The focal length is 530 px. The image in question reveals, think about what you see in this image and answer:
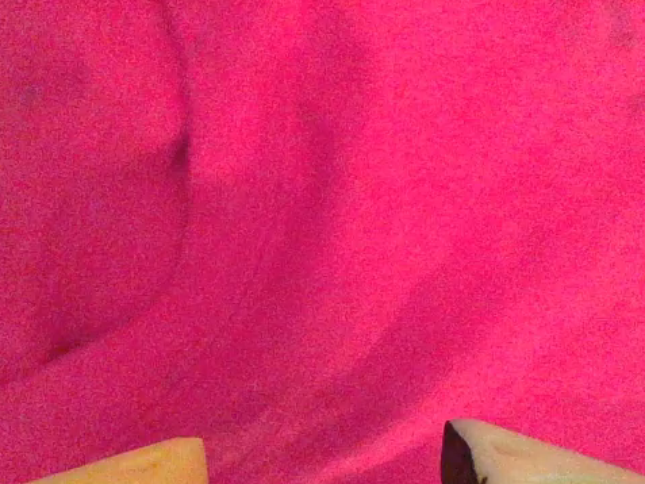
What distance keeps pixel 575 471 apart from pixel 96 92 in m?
0.113

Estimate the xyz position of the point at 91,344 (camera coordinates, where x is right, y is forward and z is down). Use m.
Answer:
(-0.051, 0.116, 0.023)

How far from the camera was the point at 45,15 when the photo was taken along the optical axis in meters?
0.113

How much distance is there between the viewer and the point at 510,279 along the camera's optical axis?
0.419 ft

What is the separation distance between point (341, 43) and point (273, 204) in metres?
0.040

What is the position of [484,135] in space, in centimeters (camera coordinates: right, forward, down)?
(3.8, 12.7, -2.5)

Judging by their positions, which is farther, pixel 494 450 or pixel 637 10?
pixel 637 10

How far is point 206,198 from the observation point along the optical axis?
0.119 m

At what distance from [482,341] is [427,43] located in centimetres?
7.1

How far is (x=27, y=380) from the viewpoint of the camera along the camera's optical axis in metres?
0.114

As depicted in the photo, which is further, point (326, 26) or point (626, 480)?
point (326, 26)

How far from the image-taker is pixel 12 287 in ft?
0.372

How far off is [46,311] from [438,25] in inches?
4.32

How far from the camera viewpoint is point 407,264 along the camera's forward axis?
4.87 inches

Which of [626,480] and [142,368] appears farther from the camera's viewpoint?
[142,368]

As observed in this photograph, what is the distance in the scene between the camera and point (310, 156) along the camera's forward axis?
4.75 inches

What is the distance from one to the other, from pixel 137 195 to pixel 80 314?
0.029m

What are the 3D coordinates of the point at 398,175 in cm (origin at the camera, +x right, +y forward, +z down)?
(1.7, 12.3, -1.5)

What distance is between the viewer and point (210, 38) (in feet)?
0.387

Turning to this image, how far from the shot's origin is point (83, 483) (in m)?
0.069

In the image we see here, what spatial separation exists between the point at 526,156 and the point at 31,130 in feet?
0.369
